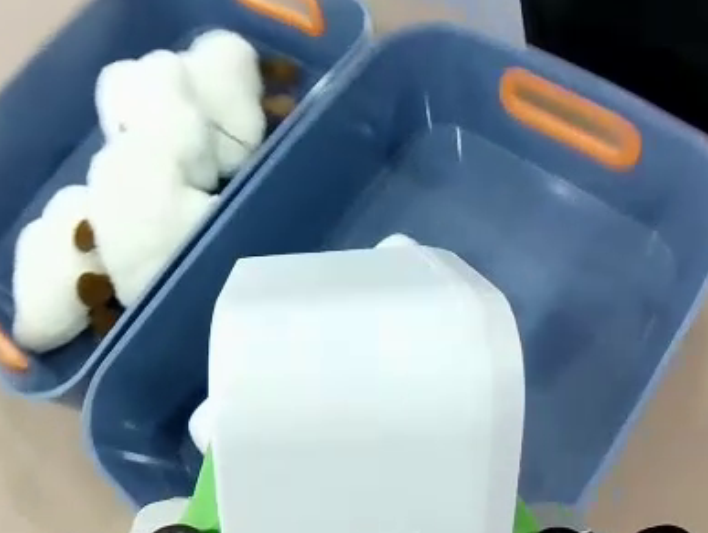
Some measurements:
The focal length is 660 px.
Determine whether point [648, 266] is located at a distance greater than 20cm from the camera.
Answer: Yes.
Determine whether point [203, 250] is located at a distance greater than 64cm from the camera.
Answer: No.
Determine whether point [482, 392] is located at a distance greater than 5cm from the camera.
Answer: Yes.
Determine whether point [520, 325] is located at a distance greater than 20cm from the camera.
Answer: Yes.
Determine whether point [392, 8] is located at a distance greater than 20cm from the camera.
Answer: Yes.
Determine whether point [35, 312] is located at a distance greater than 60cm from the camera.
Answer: No.
